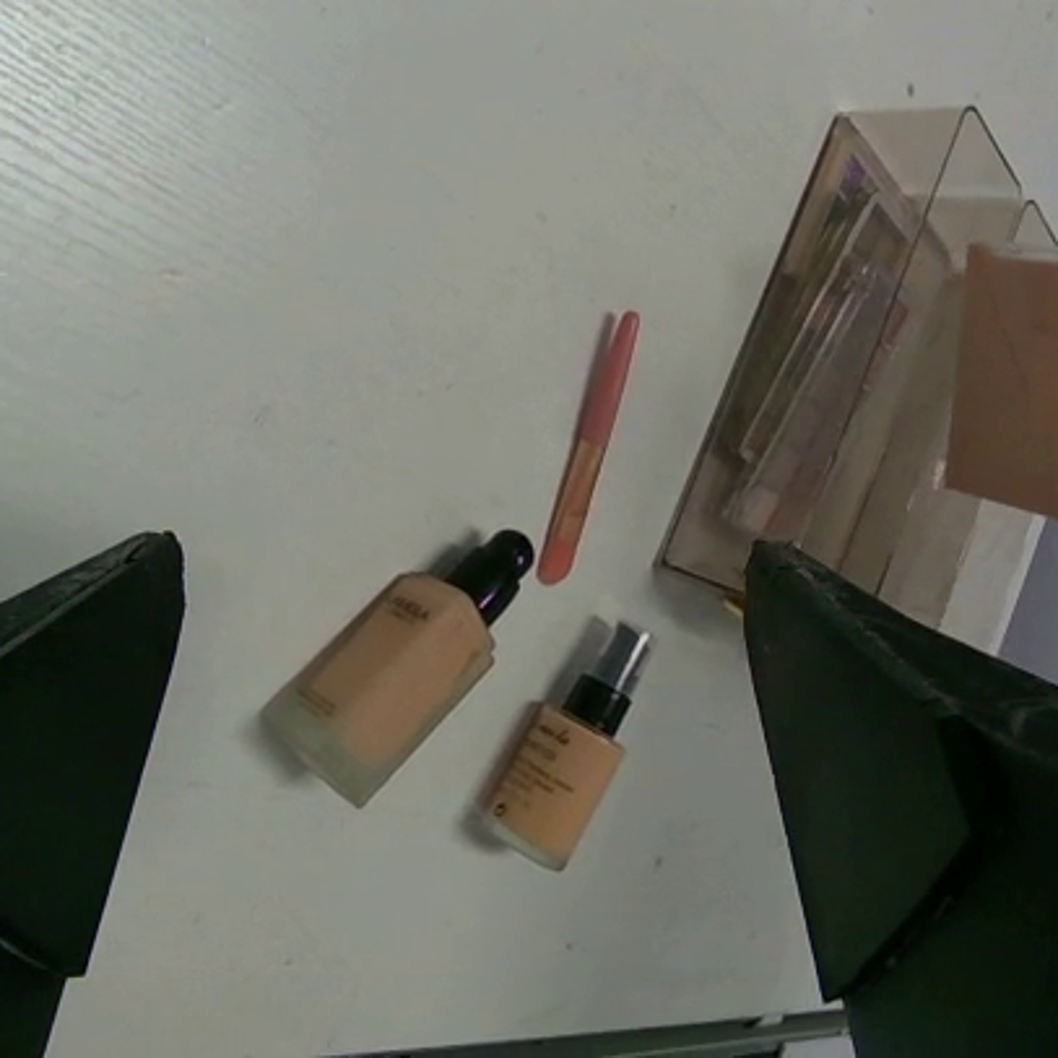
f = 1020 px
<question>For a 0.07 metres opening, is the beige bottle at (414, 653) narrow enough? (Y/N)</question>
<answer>Y</answer>
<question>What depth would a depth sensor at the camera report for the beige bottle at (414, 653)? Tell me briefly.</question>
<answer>Roughly 0.317 metres from the viewpoint.</answer>
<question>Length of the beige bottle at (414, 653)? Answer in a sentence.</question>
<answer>It's 0.102 metres long.</answer>
